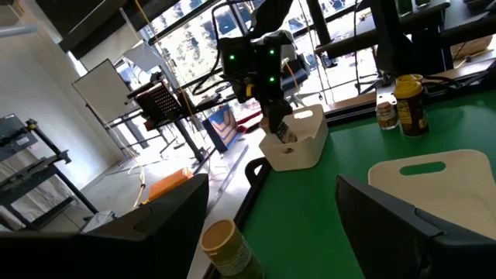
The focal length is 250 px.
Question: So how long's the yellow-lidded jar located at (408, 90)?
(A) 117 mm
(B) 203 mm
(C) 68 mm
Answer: A

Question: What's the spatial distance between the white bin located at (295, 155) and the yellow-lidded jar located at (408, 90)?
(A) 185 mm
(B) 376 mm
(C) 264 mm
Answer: C

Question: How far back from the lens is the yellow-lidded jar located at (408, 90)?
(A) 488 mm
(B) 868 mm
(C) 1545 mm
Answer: A

